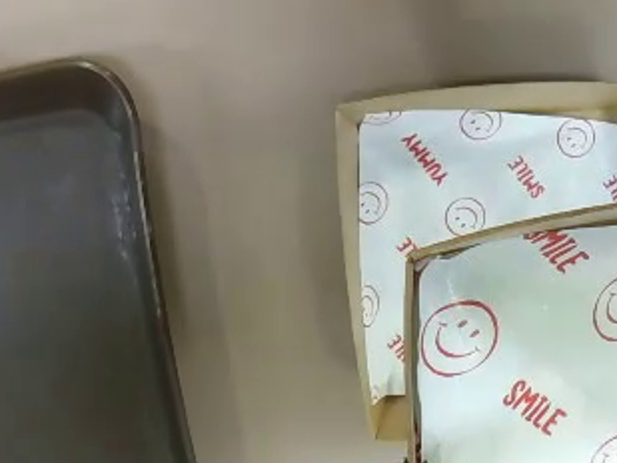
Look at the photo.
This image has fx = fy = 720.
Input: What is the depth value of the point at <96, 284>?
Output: 0.325 metres
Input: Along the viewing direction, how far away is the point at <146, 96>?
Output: 0.312 metres
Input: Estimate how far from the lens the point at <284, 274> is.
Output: 0.321 metres
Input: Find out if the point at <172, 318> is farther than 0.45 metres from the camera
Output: no
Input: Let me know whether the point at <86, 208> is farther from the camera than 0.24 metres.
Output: yes
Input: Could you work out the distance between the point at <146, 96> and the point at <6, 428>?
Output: 0.180 metres
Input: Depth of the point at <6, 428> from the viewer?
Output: 0.341 metres
